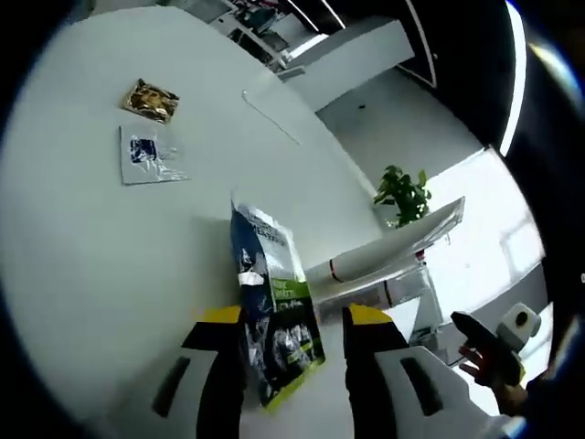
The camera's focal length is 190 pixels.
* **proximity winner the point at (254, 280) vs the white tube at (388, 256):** The point at (254, 280).
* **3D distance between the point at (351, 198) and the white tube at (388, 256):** 45.1 centimetres.
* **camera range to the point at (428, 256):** 194.0 centimetres.
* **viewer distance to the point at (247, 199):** 19.6 centimetres.
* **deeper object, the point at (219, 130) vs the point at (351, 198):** The point at (351, 198).
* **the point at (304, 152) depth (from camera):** 43.8 centimetres.
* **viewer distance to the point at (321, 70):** 219.4 centimetres.
